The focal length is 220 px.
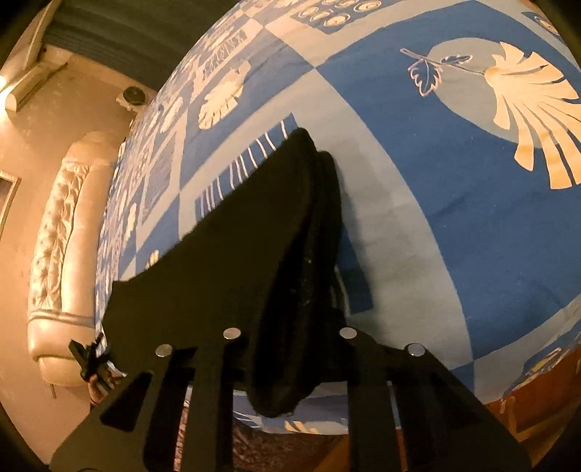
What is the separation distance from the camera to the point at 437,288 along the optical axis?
0.278 feet

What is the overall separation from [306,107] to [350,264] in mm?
129

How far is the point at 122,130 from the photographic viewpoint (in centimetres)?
166.8

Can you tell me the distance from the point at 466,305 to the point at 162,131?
2.131 feet

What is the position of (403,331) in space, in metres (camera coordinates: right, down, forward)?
(0.054, 0.047, 0.089)

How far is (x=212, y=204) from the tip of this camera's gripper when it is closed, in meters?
0.123

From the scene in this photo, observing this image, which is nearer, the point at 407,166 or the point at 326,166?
the point at 407,166

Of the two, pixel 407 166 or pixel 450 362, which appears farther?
pixel 407 166

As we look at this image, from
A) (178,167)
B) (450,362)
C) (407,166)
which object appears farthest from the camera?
(178,167)

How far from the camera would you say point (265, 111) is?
19.1 cm

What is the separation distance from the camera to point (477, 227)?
0.077 m

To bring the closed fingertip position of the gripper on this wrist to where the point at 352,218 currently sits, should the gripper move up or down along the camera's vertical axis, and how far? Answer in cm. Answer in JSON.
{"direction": "up", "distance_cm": 4.5}

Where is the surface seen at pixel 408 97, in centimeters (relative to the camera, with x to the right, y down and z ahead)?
(7.6, -8.7, 10.9)

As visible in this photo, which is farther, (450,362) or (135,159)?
(135,159)

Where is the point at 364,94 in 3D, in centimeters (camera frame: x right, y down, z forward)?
(5.2, -9.8, 12.9)

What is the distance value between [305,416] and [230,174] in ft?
0.676

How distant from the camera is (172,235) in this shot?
0.246m

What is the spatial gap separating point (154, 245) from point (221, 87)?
10.20 inches

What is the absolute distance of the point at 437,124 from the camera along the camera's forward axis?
0.096m

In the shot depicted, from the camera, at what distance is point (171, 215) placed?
0.262m

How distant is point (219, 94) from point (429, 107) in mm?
285

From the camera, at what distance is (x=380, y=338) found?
0.310 feet

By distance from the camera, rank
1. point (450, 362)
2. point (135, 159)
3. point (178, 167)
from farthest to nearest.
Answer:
1. point (135, 159)
2. point (178, 167)
3. point (450, 362)

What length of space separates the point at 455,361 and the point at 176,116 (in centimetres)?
58.7

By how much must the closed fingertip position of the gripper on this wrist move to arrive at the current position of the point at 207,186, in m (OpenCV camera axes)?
(-0.087, -0.085, 0.088)

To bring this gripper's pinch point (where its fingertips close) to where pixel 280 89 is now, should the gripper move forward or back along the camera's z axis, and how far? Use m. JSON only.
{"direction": "forward", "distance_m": 0.058}

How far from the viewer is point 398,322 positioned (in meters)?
0.092
